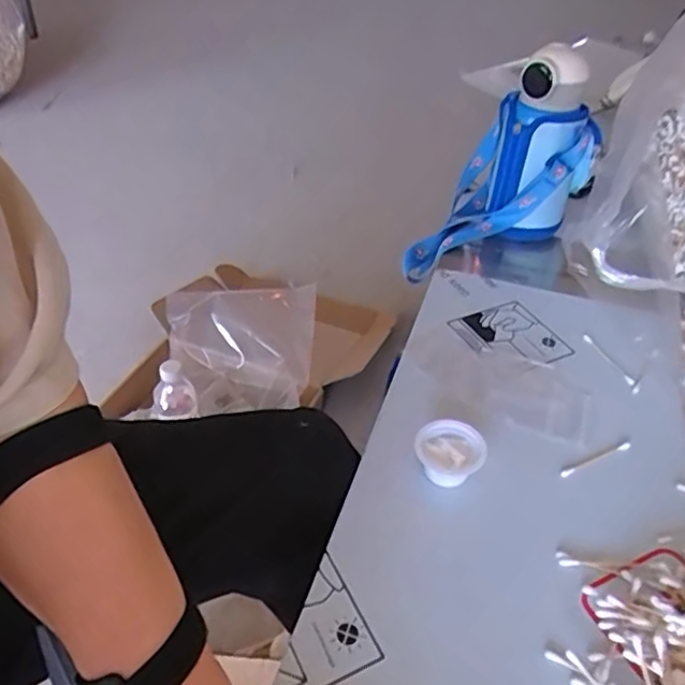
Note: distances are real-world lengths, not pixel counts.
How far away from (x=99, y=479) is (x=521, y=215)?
58.6 centimetres

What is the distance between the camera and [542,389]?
0.59 meters

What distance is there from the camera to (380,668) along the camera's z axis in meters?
0.40

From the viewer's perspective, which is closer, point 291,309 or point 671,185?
point 671,185

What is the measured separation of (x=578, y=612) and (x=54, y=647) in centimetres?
32.3

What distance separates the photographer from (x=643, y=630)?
393 millimetres

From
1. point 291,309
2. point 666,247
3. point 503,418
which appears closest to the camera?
point 503,418

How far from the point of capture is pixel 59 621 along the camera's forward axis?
30.0 centimetres

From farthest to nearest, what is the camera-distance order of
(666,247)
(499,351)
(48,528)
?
(666,247)
(499,351)
(48,528)

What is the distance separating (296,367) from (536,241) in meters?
0.49

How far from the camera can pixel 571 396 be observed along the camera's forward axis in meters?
0.58

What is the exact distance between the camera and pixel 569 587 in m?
0.44

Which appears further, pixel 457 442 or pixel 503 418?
pixel 503 418

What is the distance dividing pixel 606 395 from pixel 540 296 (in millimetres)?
149

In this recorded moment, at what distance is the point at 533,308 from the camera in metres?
0.67

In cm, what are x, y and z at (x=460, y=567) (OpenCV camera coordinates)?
(8.3, 15.9, 45.2)

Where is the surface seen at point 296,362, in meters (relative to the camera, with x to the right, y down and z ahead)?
(-0.080, 0.035, 1.115)

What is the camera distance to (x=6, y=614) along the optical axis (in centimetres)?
35.2

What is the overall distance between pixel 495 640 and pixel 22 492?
30.2 cm

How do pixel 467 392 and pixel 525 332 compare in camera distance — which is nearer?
pixel 467 392

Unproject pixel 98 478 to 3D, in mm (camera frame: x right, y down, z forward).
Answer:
(-115, 64, 301)

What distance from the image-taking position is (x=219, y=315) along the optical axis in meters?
1.16

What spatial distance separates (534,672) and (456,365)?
0.27 m
